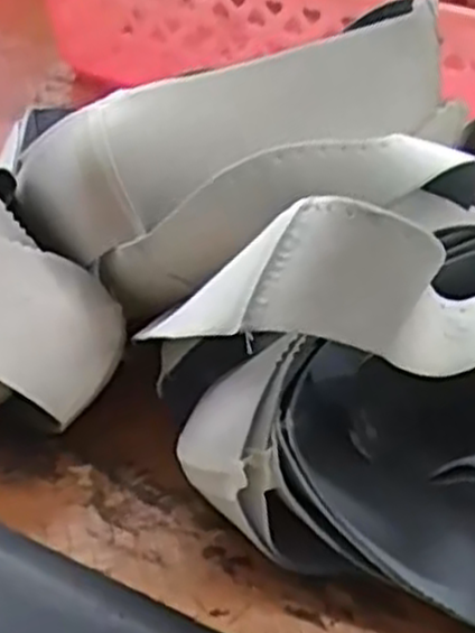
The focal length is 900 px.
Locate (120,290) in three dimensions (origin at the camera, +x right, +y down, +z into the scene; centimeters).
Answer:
(-5.4, -1.2, 42.1)

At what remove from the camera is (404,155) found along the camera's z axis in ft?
1.218

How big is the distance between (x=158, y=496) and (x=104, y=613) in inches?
2.80

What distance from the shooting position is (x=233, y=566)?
369 mm

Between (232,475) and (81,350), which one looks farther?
(81,350)

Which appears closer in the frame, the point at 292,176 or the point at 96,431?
the point at 292,176

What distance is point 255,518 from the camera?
349 millimetres

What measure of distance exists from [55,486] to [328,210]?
0.186m

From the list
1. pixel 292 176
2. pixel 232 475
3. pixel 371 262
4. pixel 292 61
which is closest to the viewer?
pixel 371 262

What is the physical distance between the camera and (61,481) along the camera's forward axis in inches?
16.06

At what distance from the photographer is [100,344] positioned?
0.402m

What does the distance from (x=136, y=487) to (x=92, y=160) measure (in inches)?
6.02

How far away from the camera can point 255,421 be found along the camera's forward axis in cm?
34.7

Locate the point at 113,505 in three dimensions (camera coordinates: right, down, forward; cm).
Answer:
(-5.3, 8.2, 39.6)

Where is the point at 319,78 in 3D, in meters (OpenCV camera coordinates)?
(0.039, -0.113, 0.423)

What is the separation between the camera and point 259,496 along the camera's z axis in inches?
13.63

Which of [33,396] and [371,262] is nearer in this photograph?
[371,262]

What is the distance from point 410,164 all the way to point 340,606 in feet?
0.592

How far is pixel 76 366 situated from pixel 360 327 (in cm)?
14.2

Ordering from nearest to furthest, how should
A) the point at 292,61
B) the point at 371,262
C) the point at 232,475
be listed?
1. the point at 371,262
2. the point at 232,475
3. the point at 292,61

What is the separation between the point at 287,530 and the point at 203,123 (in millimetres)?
188

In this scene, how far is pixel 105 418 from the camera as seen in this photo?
428mm

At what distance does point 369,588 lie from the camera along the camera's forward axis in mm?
356
